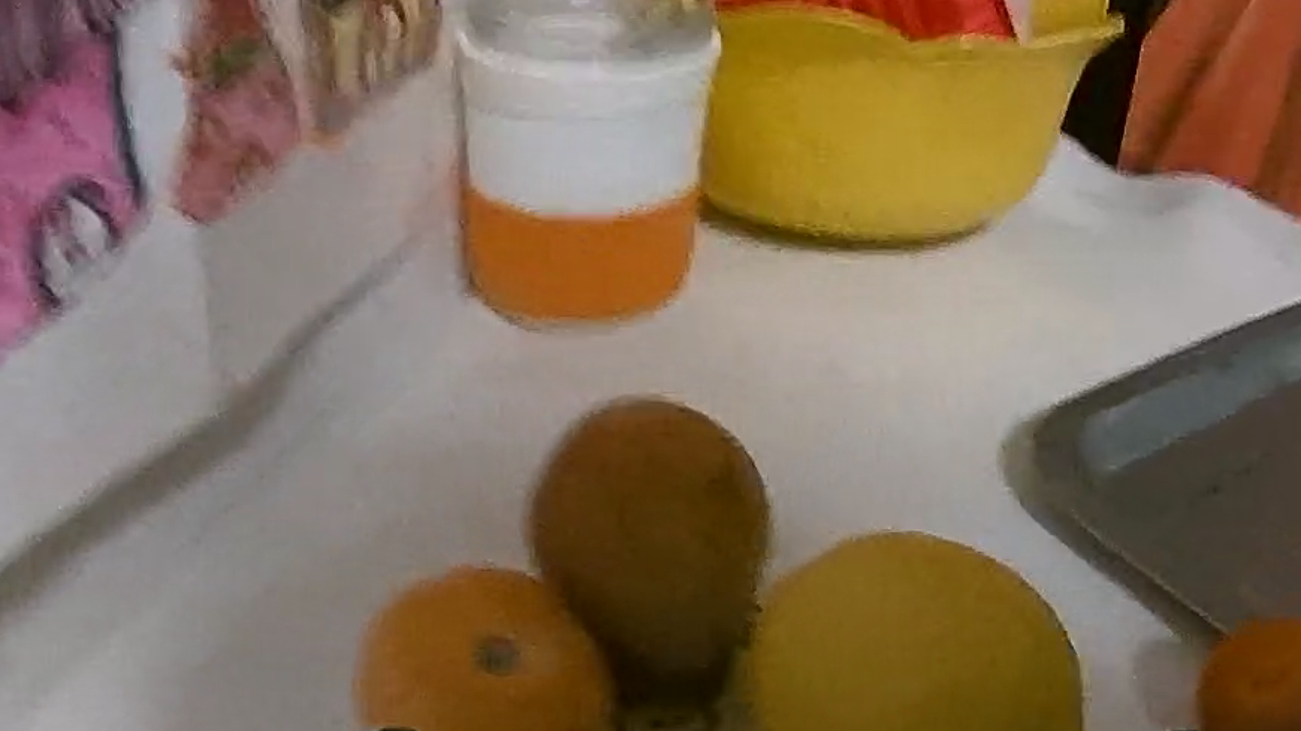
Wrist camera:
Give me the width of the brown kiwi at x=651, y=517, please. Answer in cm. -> Maybe 4.7 centimeters.
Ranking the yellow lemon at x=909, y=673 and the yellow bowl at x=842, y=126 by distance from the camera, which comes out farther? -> The yellow bowl is the farther one.
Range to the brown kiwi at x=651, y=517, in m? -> 0.211 meters.
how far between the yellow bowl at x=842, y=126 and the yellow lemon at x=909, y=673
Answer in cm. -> Roughly 25.0 centimeters.
